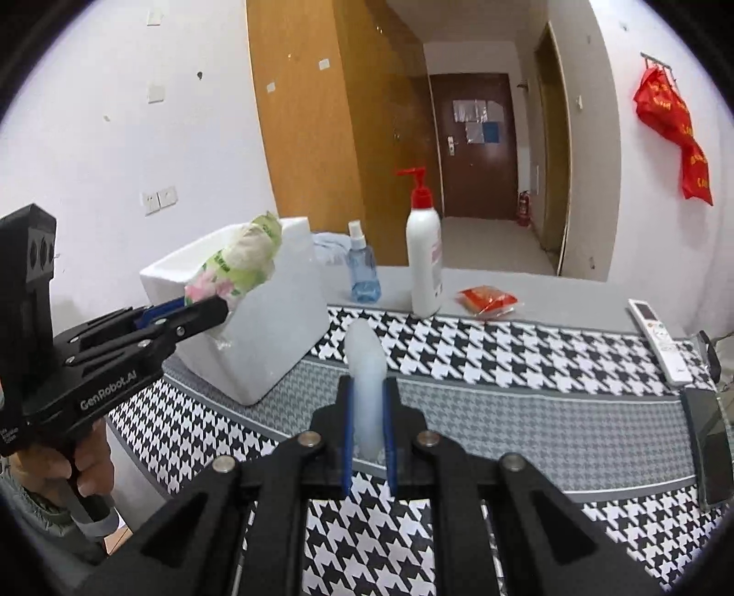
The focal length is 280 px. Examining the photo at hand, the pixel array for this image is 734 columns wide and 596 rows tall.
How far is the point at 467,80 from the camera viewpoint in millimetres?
2482

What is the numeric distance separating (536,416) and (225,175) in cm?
155.6

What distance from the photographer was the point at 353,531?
0.162 meters

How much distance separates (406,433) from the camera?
8.0cm

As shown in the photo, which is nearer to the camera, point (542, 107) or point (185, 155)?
point (185, 155)

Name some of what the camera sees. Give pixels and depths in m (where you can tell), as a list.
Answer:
- tissue pack (239,266): 0.169 m
- remote (658,342)
- houndstooth cloth (505,367): 0.281 m
- red packet (489,300): 0.355 m
- blue spray bottle (363,271): 0.423 m
- phone (711,440)

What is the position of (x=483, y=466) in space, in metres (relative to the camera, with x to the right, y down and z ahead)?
(0.032, 0.043, 0.065)

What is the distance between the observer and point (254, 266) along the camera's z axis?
0.584ft

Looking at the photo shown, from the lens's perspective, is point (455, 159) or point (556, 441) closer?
point (556, 441)

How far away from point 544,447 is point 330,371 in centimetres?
24.4

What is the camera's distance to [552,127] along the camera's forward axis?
1.663 metres

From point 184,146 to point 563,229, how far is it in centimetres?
294.6

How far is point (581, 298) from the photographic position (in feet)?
1.187

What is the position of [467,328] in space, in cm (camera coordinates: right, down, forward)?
(13.1, 2.2, 34.9)

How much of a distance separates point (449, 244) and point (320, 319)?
8.508ft

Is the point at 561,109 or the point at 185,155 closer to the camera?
the point at 185,155

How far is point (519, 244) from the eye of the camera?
8.341 feet

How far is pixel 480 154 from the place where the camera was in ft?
9.833
